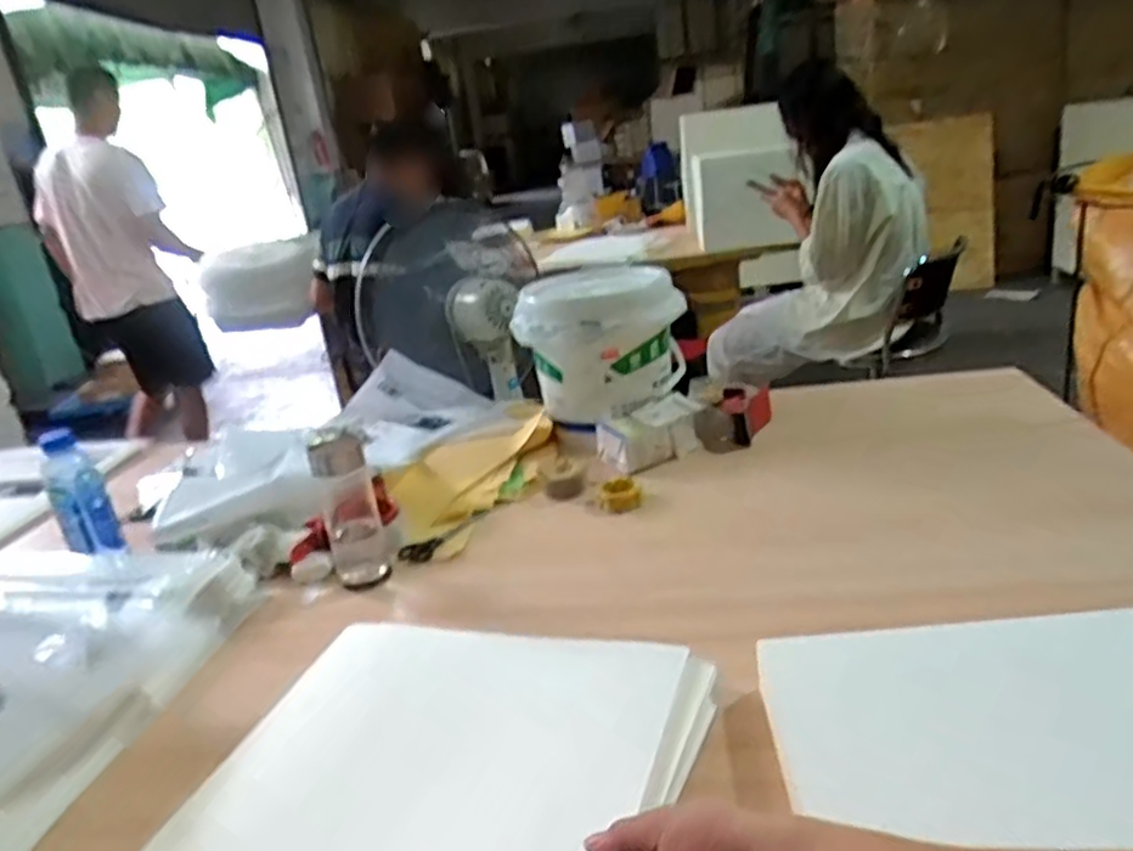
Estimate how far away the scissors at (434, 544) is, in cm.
107.5
